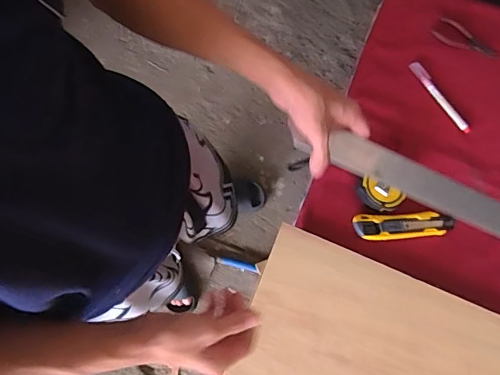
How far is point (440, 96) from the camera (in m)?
0.662
